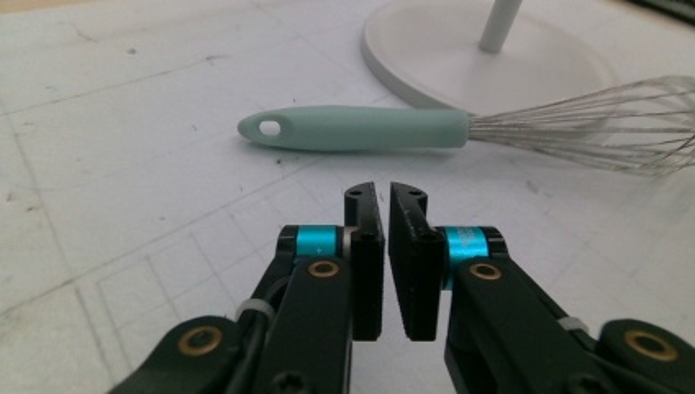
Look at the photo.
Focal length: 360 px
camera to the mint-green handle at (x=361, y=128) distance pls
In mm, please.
~198 mm.
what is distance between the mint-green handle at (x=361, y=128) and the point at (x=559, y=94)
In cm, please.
~16.5 cm.
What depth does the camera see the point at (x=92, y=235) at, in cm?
~15.8 cm.
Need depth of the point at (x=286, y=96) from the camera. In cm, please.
~24.1 cm.
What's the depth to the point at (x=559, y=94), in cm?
~26.0 cm.
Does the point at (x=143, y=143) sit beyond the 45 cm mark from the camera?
No.
